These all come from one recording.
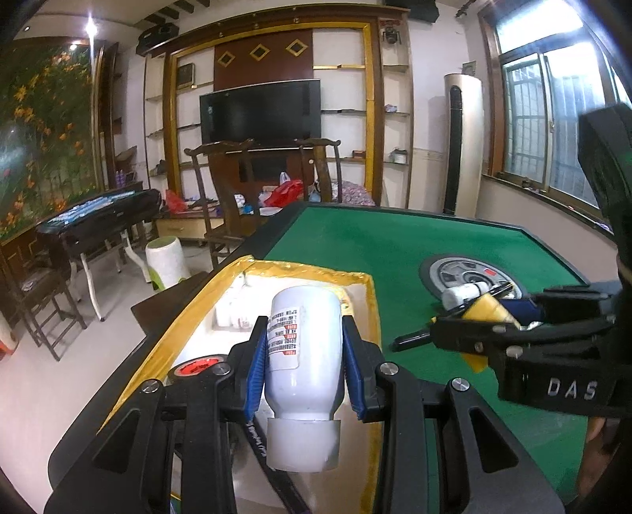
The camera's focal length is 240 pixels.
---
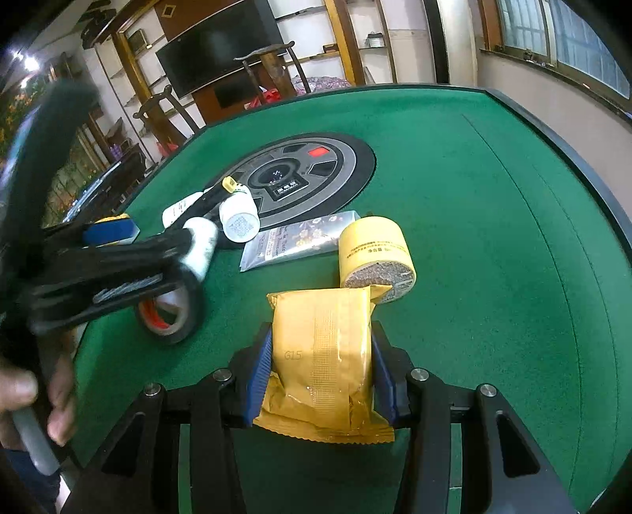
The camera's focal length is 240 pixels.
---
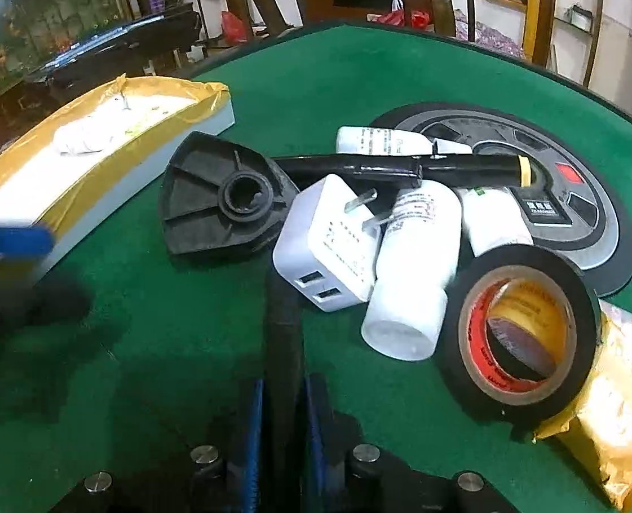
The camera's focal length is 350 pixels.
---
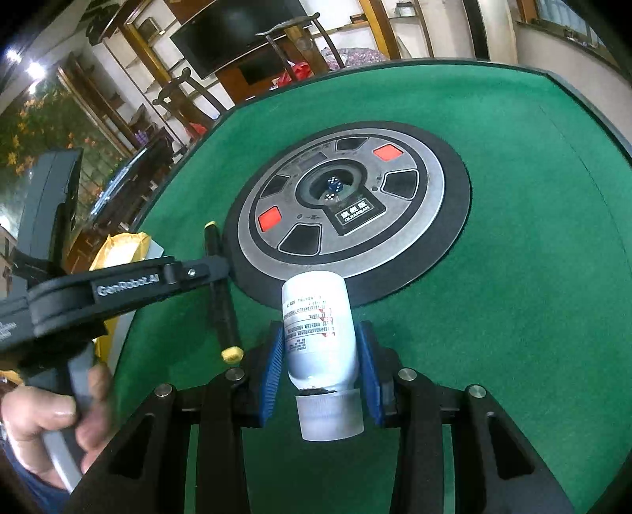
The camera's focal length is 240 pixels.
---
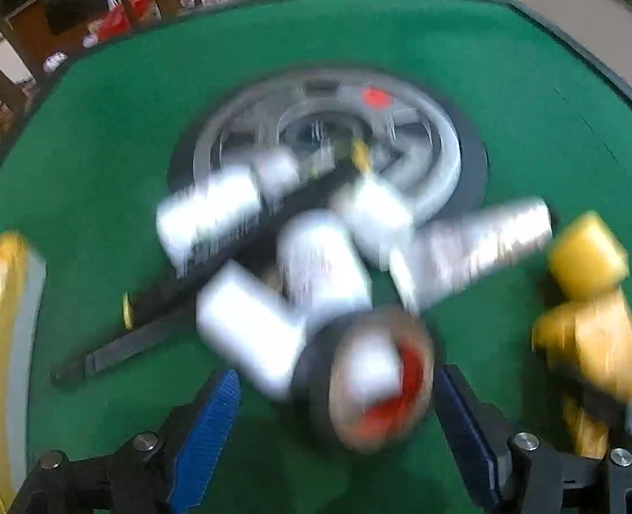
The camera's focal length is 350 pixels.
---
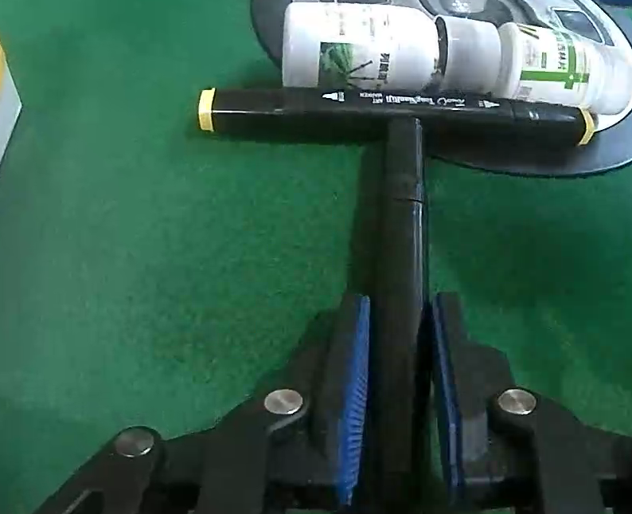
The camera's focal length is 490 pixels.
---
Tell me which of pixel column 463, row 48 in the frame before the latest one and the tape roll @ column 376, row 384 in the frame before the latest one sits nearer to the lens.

The tape roll @ column 376, row 384 in the frame before the latest one is in front.

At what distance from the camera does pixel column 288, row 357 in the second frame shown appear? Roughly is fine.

I'd say 0.1 m.

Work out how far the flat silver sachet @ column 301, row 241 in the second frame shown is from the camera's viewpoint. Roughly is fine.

Around 0.2 m.

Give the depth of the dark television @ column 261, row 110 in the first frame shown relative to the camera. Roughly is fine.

The dark television @ column 261, row 110 in the first frame shown sits about 1.8 m away.

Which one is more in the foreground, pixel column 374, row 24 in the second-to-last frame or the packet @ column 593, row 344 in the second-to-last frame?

That would be the packet @ column 593, row 344 in the second-to-last frame.

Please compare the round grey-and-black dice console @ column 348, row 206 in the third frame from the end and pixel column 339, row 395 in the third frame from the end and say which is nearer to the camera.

Pixel column 339, row 395 in the third frame from the end is closer.

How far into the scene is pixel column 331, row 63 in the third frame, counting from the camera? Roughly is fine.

Looks like 0.4 m.

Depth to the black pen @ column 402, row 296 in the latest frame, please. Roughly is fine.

Looks like 0.1 m.

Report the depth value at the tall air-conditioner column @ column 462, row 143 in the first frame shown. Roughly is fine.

About 1.4 m from the camera.

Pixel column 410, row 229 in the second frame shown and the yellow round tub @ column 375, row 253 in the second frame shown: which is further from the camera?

Pixel column 410, row 229 in the second frame shown, it's more distant.

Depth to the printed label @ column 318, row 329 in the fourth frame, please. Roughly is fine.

It's about 0.1 m away.

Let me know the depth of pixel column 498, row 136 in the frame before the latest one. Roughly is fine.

It's 0.2 m away.

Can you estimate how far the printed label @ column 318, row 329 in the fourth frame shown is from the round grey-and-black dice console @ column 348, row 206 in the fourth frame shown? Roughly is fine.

My estimate is 0.1 m.

